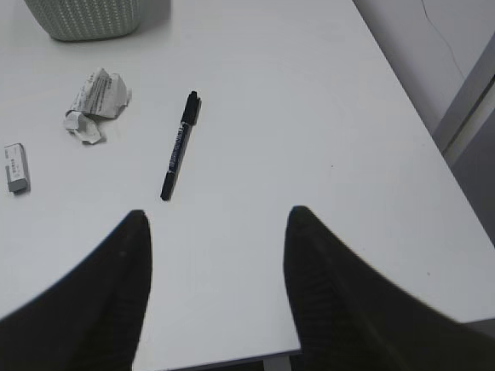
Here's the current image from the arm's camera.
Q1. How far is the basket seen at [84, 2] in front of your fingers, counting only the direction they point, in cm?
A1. about 40.4 centimetres

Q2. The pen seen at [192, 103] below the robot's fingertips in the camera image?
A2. no

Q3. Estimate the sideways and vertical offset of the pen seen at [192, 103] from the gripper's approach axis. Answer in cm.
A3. left 2.3 centimetres / down 6.2 centimetres

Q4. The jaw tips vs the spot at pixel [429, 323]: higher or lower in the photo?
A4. higher

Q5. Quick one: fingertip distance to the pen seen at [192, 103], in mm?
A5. about 334 millimetres

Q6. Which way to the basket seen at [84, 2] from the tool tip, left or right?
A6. left

